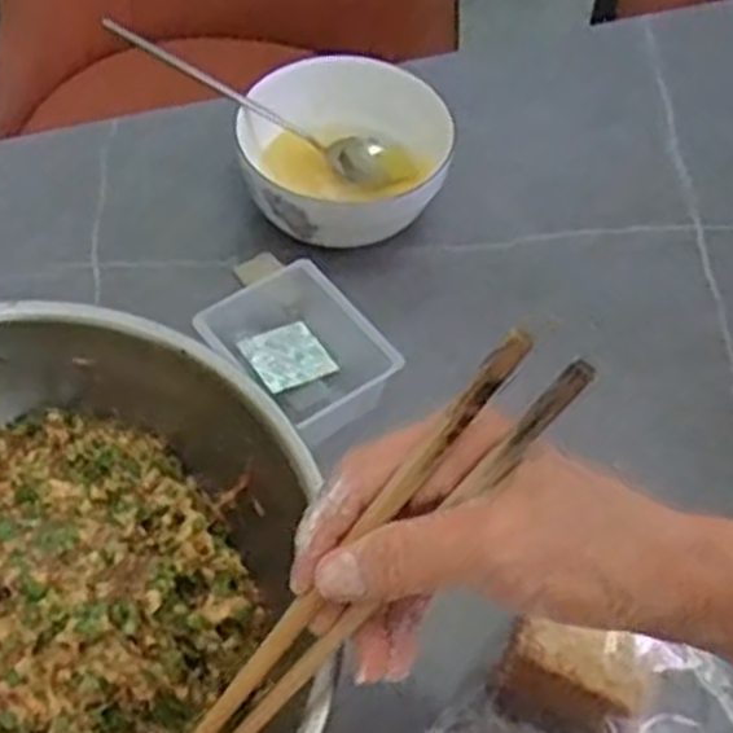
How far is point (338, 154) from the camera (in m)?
0.580
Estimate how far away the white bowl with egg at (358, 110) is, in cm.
60.5
